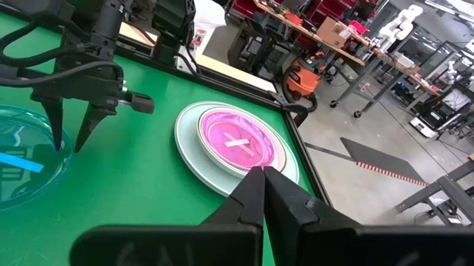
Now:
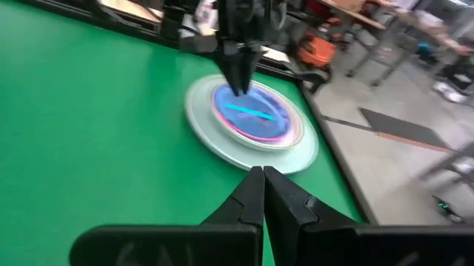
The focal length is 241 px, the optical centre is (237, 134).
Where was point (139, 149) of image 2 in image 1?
[124, 172]
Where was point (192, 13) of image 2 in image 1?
[186, 43]
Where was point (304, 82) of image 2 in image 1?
[290, 113]
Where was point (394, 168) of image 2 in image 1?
[372, 198]
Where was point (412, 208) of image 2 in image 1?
hidden
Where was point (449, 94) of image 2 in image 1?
[423, 130]
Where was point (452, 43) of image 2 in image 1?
[423, 83]
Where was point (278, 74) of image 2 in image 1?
[265, 103]
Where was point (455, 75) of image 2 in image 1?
[430, 113]
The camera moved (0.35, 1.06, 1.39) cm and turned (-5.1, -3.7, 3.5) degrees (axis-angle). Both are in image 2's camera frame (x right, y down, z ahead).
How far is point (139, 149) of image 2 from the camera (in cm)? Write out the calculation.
Same point in image 1: (124, 172)
Lens distortion: small
With the camera's turn undone = (124, 172) rotated by (5.1, 3.7, -3.5) degrees = (145, 156)
Parallax in y = 156 − 149 = 7 px, too small to triangulate
Depth ≈ 34.2 cm
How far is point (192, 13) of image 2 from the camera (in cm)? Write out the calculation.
Same point in image 1: (186, 43)
Lens distortion: small
With the camera's turn undone = (186, 43) rotated by (5.1, 3.7, -3.5) degrees = (194, 22)
Parallax in y = 22 − 13 = 9 px, too small to triangulate
Depth ≈ 53.1 cm
